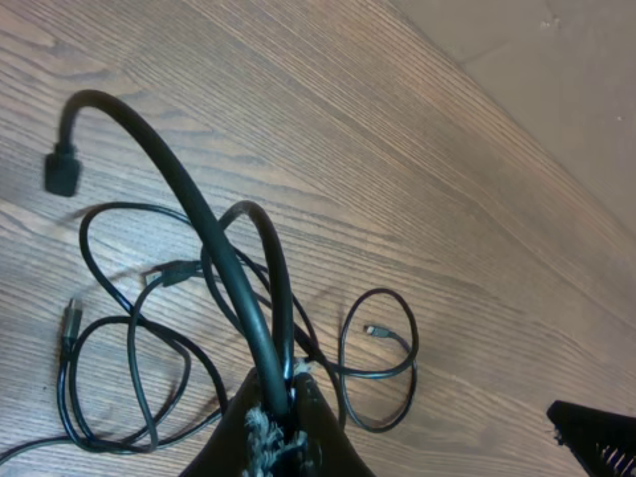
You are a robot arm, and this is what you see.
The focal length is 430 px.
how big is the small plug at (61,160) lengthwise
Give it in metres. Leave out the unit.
0.037

